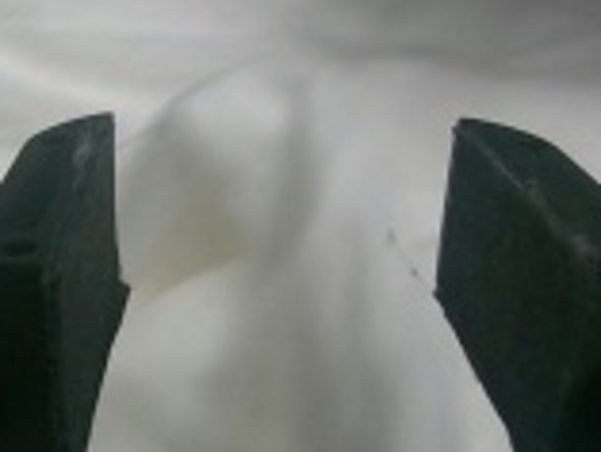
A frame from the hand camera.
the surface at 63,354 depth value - 8 cm.
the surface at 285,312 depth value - 22 cm.
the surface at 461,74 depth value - 28 cm.
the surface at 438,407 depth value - 21 cm.
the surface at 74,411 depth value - 8 cm.
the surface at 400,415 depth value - 21 cm.
